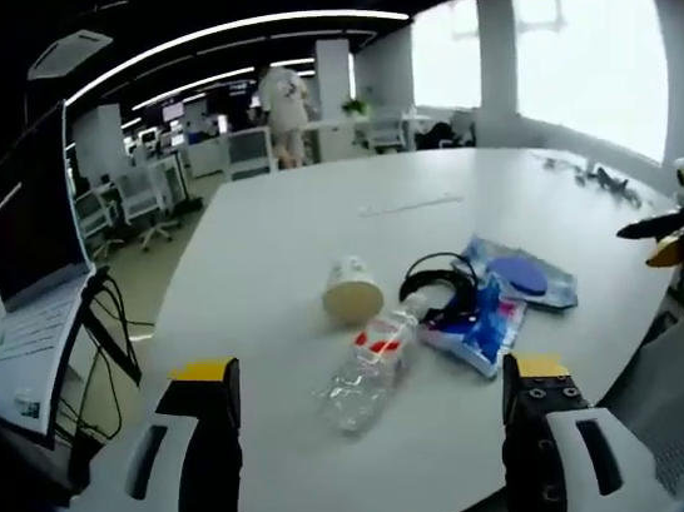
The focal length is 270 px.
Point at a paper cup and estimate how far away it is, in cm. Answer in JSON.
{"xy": [352, 296], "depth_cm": 31.9}
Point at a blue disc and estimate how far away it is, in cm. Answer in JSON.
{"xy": [519, 271], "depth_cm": 38.1}
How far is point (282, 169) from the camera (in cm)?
246.8
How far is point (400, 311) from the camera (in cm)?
29.7
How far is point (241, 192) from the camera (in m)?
0.881
